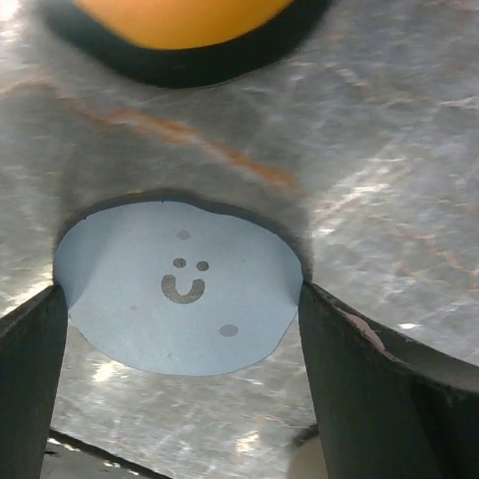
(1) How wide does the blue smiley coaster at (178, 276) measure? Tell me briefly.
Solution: Looks like 8.3 centimetres.
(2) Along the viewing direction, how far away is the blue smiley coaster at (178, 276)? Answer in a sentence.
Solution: I'd estimate 14.3 centimetres.
